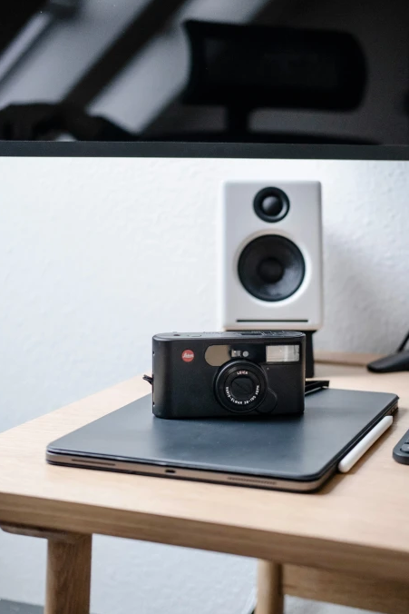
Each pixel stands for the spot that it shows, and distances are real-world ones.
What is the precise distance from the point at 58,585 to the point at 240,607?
2.58 ft

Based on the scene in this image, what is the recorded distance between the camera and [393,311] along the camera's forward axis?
118 centimetres

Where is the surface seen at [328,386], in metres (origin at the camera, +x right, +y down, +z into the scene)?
(0.14, 0.09, 0.82)

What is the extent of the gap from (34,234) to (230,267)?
53 centimetres

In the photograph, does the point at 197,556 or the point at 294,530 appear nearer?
the point at 294,530

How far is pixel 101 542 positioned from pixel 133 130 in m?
0.84

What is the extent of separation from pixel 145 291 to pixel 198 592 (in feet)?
1.76

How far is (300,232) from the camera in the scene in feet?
3.11

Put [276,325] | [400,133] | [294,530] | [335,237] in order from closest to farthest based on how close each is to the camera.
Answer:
[294,530] → [400,133] → [276,325] → [335,237]

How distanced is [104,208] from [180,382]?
0.73m

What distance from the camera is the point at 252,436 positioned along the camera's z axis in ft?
1.86

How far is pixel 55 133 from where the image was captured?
0.82 metres

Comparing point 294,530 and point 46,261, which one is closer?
point 294,530

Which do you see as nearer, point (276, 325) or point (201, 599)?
point (276, 325)

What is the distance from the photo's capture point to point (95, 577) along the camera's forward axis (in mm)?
1380

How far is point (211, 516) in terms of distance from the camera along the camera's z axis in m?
0.44

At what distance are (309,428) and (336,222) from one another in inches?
25.9

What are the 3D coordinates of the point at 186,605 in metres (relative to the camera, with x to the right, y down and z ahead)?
(-0.03, 0.53, 1.33)

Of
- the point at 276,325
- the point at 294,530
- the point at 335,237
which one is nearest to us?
the point at 294,530

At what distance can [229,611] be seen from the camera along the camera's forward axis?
4.28 feet

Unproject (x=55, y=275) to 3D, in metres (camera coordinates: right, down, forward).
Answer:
(-0.27, -0.06, 1.35)

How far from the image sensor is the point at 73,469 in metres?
0.53

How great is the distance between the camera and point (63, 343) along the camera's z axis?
4.46 ft
